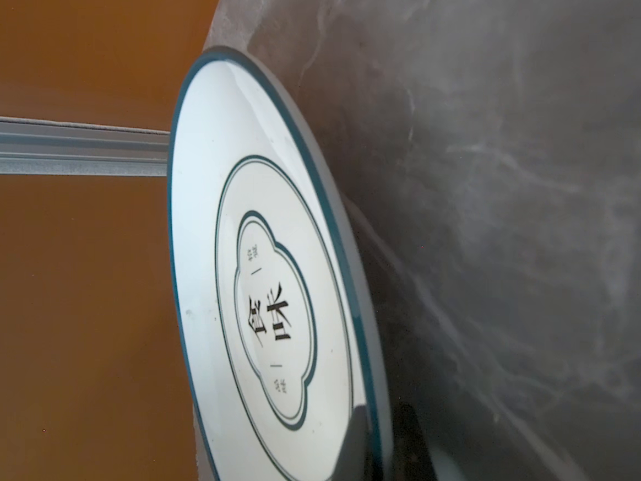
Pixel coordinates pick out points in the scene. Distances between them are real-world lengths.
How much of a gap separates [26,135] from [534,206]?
515mm

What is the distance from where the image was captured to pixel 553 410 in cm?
6.8

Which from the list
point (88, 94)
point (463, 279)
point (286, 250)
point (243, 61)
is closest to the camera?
point (463, 279)

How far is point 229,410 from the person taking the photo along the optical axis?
22.3 cm

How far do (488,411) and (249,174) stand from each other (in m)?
0.126

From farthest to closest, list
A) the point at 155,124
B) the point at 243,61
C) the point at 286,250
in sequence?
the point at 155,124 > the point at 286,250 > the point at 243,61

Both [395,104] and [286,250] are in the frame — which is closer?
[395,104]

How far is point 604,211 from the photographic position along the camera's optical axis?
5.6 cm

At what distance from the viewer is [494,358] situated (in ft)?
0.260

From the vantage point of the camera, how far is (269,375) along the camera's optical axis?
0.182 meters

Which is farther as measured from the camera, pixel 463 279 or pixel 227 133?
pixel 227 133

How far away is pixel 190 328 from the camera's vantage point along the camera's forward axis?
240 mm

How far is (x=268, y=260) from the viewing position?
0.540 feet

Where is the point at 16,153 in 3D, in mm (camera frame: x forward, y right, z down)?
(443, -312, -88)

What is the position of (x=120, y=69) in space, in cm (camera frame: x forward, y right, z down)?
(36.1, -17.7, -14.7)

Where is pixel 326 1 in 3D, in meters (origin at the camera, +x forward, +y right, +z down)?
(0.135, 0.003, -0.084)

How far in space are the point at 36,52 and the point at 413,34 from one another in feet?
1.176

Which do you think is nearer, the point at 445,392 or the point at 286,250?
the point at 445,392

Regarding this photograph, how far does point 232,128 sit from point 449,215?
105mm

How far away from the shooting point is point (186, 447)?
0.471 m

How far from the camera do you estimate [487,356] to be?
0.266ft

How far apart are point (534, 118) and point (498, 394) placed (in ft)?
0.184

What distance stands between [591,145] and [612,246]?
0.055ft
